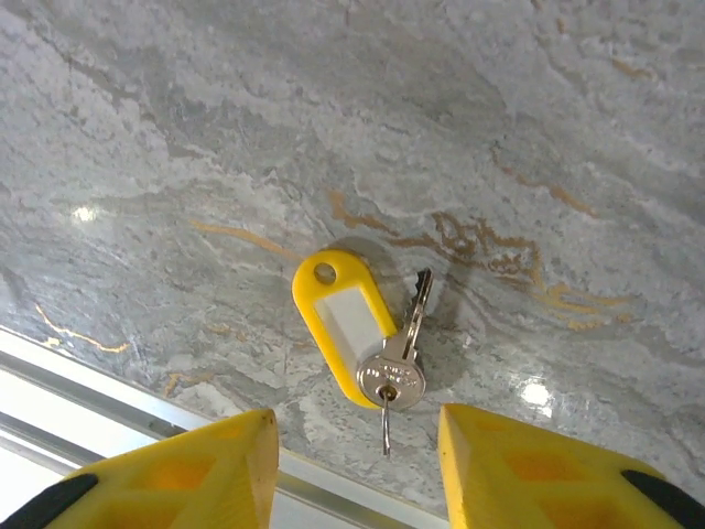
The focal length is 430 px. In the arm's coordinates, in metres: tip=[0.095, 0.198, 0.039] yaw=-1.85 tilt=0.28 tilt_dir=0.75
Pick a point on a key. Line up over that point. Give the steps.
Key: pixel (399, 357)
Spot straight below the gripper: (381, 363)
Offset right in the picture: about 0.005 m
Offset up in the picture: about 0.002 m
Picture right, in the arm's axes = (cos(yaw), sin(yaw)) = (cos(-1.85), sin(-1.85)) = (-0.276, -0.961)
Picture up, in the arm's axes = (-sin(yaw), cos(yaw)) = (0.961, -0.276)
Move = offset right * picture right + offset up * picture up = 0.005 * (-0.276, -0.961) + 0.002 * (0.961, -0.276) = (0.001, -0.005) m
Target = tip + move = (0.095, 0.198) + (0.001, -0.005) = (0.096, 0.193) m
Distance to move = sqrt(0.001^2 + (-0.005)^2) = 0.005 m
Lined up to begin with (within 0.02 m)? 0.005 < 0.02, so yes
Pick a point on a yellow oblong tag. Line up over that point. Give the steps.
Yellow oblong tag: pixel (339, 324)
Spot straight below the gripper: (381, 363)
Offset right in the picture: about -0.012 m
Offset up in the picture: about 0.011 m
Picture right, in the arm's axes = (cos(yaw), sin(yaw)) = (cos(-1.85), sin(-1.85)) = (-0.276, -0.961)
Picture up, in the arm's axes = (-sin(yaw), cos(yaw)) = (0.961, -0.276)
Move = offset right * picture right + offset up * picture up = -0.012 * (-0.276, -0.961) + 0.011 * (0.961, -0.276) = (0.014, 0.008) m
Target = tip + move = (0.095, 0.198) + (0.014, 0.008) = (0.109, 0.206) m
Distance to move = sqrt(0.014^2 + 0.008^2) = 0.016 m
Lined up to begin with (within 0.02 m)? 0.016 < 0.02, so yes
